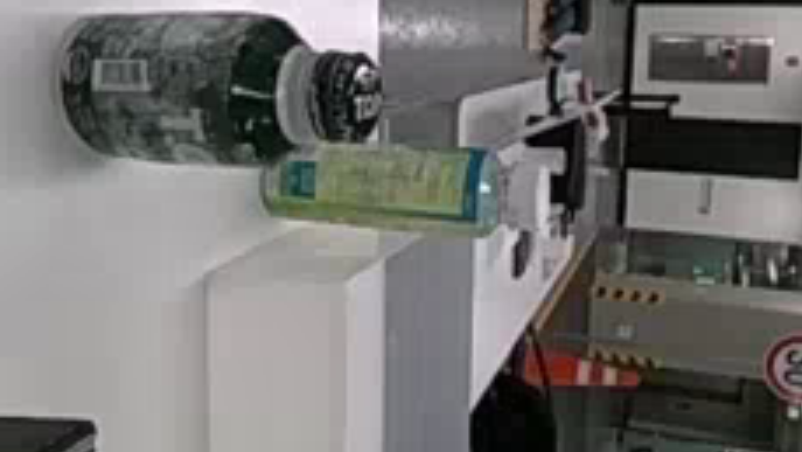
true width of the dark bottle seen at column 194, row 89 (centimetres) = 6
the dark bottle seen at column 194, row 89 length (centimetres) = 14
